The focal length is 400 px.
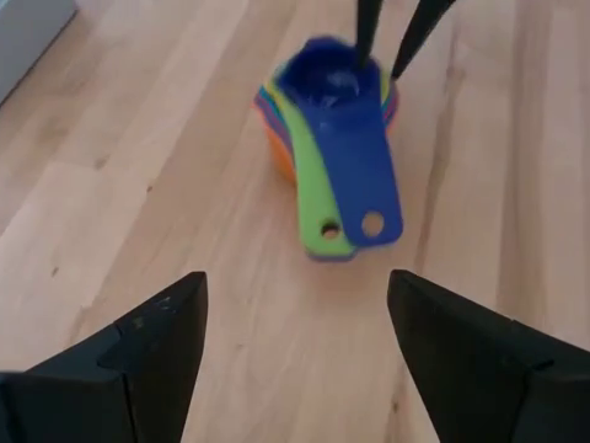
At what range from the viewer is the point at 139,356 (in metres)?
0.062

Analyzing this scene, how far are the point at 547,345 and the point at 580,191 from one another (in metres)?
0.257

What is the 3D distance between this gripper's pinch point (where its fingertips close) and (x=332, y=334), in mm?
136

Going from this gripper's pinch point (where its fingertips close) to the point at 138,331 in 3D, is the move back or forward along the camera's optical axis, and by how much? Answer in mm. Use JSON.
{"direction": "back", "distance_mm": 40}

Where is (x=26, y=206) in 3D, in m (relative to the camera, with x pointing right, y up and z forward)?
(-0.205, 0.012, 0.286)

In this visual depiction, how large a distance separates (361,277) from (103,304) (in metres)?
0.167

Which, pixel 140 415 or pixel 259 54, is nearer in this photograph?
pixel 140 415

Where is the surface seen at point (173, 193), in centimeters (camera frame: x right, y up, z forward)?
(-8.9, 2.0, 28.6)

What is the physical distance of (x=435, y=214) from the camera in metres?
0.271

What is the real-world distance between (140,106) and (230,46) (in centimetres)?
9.9

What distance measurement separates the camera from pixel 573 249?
257 mm

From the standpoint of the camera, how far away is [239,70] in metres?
0.343

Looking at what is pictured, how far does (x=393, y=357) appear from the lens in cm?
23.0

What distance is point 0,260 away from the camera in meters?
0.265

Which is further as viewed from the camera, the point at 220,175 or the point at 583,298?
the point at 220,175

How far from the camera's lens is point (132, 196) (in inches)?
11.28

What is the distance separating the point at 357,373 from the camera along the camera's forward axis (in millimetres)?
226

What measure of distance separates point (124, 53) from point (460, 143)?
30.3 centimetres

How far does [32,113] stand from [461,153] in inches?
13.92

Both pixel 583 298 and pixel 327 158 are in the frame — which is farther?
pixel 583 298

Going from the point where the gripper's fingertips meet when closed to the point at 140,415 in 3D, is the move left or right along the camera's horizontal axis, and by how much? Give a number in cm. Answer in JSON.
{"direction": "left", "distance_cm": 2.6}

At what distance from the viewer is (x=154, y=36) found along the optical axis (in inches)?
14.60

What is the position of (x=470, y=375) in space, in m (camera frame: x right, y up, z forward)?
(0.032, -0.028, 0.074)

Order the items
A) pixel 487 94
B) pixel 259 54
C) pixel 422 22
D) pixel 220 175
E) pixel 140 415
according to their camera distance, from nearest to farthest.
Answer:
1. pixel 140 415
2. pixel 422 22
3. pixel 220 175
4. pixel 487 94
5. pixel 259 54

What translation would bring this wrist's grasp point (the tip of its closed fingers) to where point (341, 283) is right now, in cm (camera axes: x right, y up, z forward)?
(2.7, -1.8, 14.1)

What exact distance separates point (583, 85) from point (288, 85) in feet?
0.775

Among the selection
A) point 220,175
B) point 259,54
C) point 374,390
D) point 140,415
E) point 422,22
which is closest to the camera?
point 140,415
